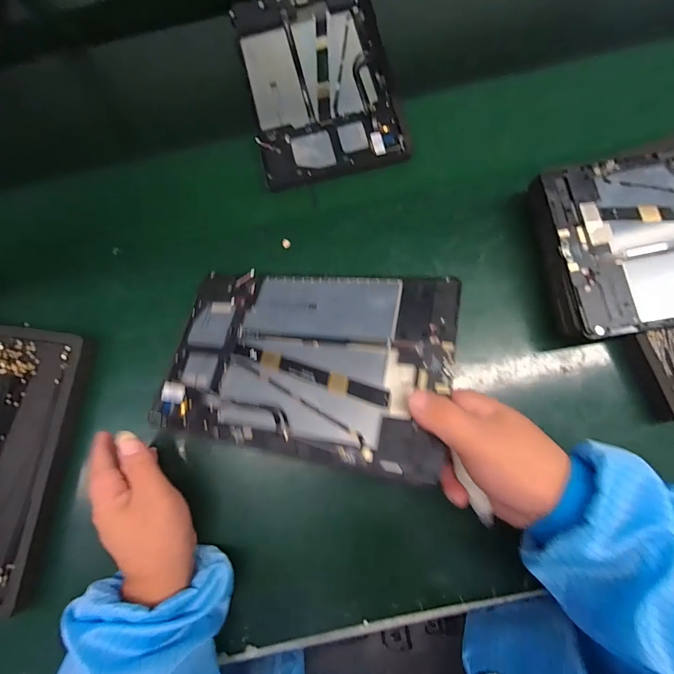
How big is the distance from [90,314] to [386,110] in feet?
1.225

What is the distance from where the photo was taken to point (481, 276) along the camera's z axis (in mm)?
361

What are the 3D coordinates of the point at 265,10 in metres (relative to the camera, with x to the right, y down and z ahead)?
(-0.083, -0.377, 0.433)

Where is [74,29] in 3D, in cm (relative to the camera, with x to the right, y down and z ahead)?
(-33.7, -39.2, 47.7)

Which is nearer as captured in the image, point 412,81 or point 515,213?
point 515,213

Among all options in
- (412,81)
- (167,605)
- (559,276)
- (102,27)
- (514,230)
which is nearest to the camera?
(167,605)

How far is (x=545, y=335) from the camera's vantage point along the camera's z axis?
0.339m

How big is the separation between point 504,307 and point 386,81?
0.916ft

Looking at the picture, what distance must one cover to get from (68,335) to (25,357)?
0.047 m

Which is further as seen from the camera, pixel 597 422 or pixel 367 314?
pixel 597 422

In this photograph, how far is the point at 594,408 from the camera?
0.332m

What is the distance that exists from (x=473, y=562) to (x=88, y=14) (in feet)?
2.440

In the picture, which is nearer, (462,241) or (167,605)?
(167,605)

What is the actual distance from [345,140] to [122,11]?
1.084ft

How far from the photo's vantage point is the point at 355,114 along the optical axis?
0.401 meters

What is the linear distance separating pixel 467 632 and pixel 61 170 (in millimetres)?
774

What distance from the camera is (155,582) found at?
25.9cm

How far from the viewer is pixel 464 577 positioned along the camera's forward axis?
0.307 meters

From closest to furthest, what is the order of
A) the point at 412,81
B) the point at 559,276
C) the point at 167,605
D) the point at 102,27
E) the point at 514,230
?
the point at 167,605, the point at 559,276, the point at 514,230, the point at 102,27, the point at 412,81

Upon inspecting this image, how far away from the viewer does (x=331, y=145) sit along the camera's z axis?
39.8cm

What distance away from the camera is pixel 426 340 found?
0.882ft

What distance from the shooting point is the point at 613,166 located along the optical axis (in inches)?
12.89

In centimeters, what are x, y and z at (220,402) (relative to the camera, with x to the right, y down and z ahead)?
(-9.6, 5.5, 29.9)
